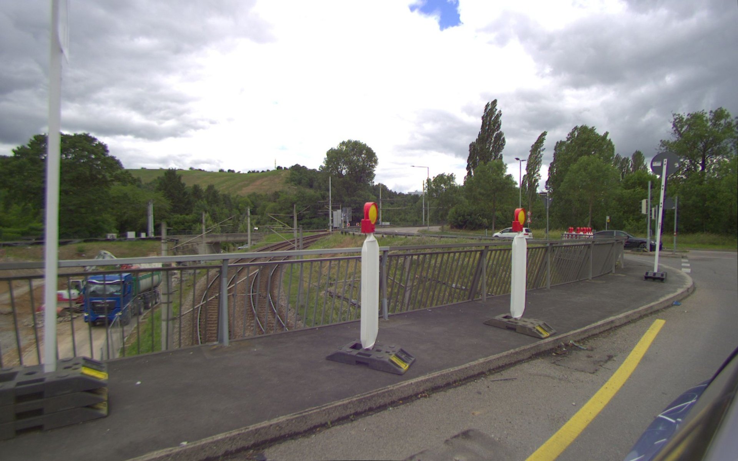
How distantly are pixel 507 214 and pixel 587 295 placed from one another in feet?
200

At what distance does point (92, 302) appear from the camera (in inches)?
1045

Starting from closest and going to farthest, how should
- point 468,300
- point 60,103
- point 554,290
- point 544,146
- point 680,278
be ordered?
1. point 60,103
2. point 554,290
3. point 680,278
4. point 468,300
5. point 544,146

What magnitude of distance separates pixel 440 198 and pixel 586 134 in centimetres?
2698

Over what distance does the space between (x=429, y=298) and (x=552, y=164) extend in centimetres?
6820

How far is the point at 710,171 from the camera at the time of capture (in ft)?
155

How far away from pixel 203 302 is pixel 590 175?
3895 cm

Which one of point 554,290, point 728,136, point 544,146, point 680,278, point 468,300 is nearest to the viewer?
point 554,290

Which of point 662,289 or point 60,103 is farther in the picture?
point 662,289

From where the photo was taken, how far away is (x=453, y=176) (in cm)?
5956

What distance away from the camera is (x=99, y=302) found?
26.6 m

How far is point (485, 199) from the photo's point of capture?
53.1 metres

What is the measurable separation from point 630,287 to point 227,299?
27824mm

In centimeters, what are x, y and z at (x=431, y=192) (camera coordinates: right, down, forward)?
(1028, -492, 5842)

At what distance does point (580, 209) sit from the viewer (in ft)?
229

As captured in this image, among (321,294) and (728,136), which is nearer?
(321,294)

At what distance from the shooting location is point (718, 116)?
46.8 m

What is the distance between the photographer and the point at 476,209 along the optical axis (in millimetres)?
65220

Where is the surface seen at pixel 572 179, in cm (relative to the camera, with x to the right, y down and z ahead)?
(2327, -506, 4261)

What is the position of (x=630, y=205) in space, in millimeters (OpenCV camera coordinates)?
(40963, -3031, 58674)

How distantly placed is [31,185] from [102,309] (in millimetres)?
54836

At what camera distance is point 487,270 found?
6.49 metres

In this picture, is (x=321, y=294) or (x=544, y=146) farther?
(x=544, y=146)
